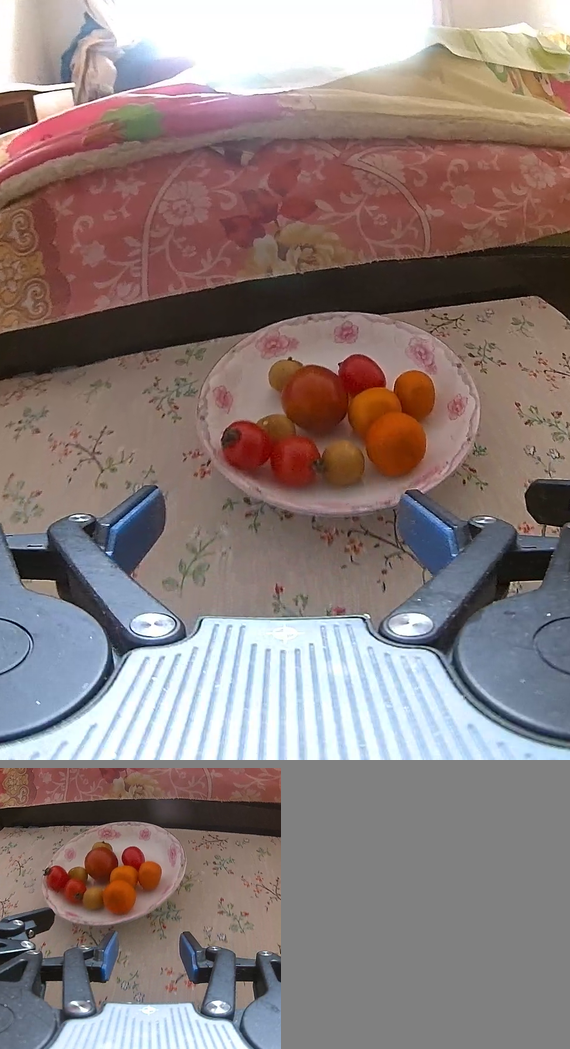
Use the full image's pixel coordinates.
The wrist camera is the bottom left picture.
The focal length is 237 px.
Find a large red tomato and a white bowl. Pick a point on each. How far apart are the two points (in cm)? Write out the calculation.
Large red tomato: pixel (101, 863), depth: about 28.1 cm
White bowl: pixel (170, 849), depth: about 30.2 cm
Offset in the image plane: about 8.7 cm
Depth offset = 30.2 - 28.1 = 2.1 cm
Total distance = sqrt(offset in the image plane^2 + depth offset^2) = sqrt(8.7^2 + 2.1^2) = 8.9 cm
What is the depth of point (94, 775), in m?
0.351
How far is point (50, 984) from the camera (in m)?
0.213
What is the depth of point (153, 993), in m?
0.201
